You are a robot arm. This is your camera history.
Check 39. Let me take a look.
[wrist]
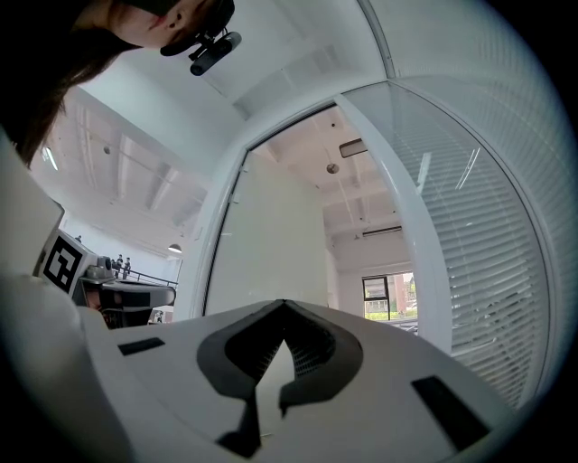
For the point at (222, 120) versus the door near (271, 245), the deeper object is the point at (222, 120).
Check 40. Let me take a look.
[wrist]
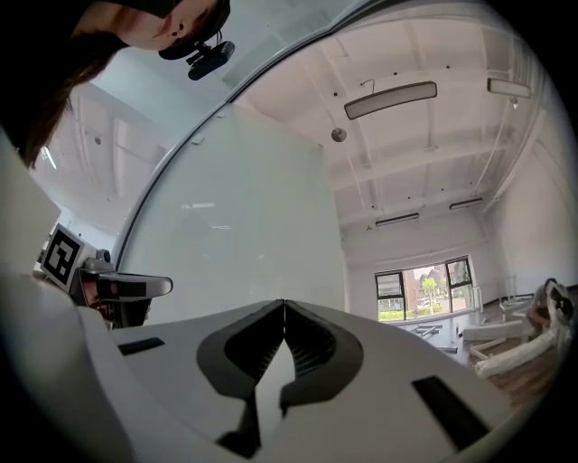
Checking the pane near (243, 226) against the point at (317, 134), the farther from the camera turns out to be the point at (317, 134).
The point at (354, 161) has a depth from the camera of 2.46 meters.
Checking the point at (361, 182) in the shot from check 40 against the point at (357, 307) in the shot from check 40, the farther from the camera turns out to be the point at (357, 307) in the shot from check 40.
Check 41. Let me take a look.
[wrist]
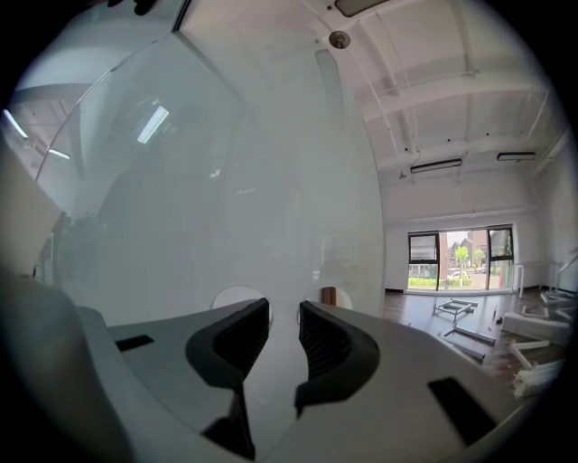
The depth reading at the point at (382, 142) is 2.17 meters.
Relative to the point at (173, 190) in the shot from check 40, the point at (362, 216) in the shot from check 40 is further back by 3.16 meters.
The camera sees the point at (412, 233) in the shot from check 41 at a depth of 2.98 meters.
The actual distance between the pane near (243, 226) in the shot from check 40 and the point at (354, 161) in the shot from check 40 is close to 2.86 meters.
